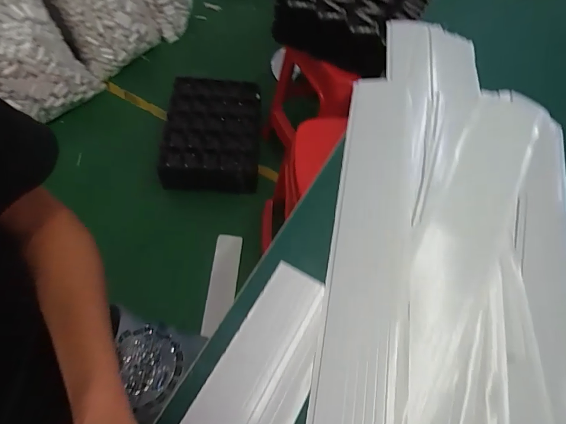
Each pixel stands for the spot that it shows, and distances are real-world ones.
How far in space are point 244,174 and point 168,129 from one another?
333 mm

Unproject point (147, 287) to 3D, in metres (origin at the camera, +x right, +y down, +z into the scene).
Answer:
(-0.497, 0.275, 1.327)

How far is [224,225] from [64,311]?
3.391 feet

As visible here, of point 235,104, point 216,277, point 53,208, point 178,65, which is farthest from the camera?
point 178,65

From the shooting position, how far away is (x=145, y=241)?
4.449 feet

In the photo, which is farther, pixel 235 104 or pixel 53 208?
pixel 235 104

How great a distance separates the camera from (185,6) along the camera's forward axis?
1.688 metres

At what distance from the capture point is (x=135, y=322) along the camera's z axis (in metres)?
0.520

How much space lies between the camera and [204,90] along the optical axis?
141.3cm

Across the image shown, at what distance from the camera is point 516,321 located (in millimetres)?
337

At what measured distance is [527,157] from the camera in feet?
1.386

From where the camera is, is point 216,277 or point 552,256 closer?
point 552,256

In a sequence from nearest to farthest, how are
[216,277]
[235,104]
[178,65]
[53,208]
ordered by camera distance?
1. [53,208]
2. [216,277]
3. [235,104]
4. [178,65]

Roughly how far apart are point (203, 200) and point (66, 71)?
2.223 ft

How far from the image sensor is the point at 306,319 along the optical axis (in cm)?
48.0

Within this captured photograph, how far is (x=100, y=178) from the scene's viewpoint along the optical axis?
1362mm

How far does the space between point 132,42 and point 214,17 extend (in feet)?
1.833

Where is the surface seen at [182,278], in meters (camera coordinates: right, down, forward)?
(-0.372, 0.245, 1.341)

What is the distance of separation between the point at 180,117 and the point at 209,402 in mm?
1116

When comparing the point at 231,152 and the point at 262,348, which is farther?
the point at 231,152

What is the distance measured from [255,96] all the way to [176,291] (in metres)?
0.789

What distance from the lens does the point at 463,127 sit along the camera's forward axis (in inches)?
17.82

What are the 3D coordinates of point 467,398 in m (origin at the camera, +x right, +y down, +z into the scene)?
(0.156, 0.158, 0.308)
